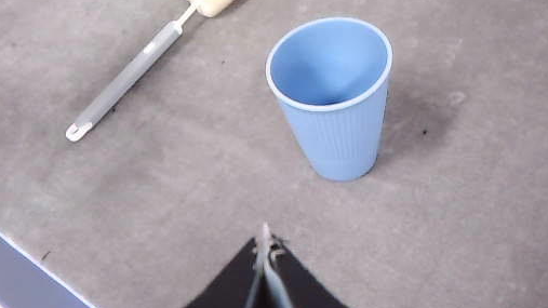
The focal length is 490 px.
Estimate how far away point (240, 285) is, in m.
0.101
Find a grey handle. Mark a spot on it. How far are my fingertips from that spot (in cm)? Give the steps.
Where the fingertips would meet: at (264, 250), depth ~ 13.4 cm
Grey handle: at (163, 39), depth ~ 50.6 cm
Forward = object depth - fingertip depth = 50.6 - 13.4 = 37.2 cm
Right of the fingertips ~ -10.5 cm
Down from the fingertips ~ -14.7 cm
Straight-line distance = sqrt(forward**2 + right**2 + down**2) = sqrt(37.2**2 + (-10.5)**2 + (-14.7)**2) = 41.4 cm
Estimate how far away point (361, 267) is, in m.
0.342
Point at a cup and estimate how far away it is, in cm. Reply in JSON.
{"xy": [329, 68], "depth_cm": 36.0}
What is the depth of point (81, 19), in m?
0.585
